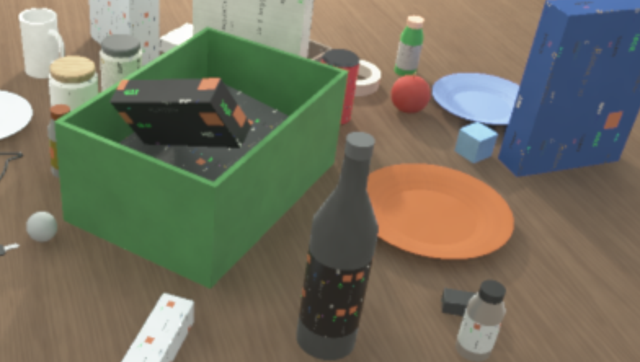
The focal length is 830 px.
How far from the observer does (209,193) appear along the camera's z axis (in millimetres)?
1027

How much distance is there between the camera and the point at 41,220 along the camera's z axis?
3.692 feet

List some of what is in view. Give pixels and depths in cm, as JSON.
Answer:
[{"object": "bottle", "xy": [410, 48], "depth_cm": 165.1}, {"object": "plate", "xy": [477, 97], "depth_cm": 163.9}, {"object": "box", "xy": [586, 80], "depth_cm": 136.0}]

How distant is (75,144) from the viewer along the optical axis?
110.0 centimetres

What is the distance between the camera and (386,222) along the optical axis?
4.177 feet

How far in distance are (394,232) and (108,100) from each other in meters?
0.463

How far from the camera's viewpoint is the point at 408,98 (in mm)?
1526

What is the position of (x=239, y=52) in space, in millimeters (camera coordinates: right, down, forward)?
(-133, -210, 1375)

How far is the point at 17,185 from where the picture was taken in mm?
1252

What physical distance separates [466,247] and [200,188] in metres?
0.427

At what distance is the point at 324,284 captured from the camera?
966 millimetres

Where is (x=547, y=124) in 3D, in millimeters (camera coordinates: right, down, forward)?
(359, -88, 1384)

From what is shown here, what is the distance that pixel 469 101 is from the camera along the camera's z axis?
1619mm
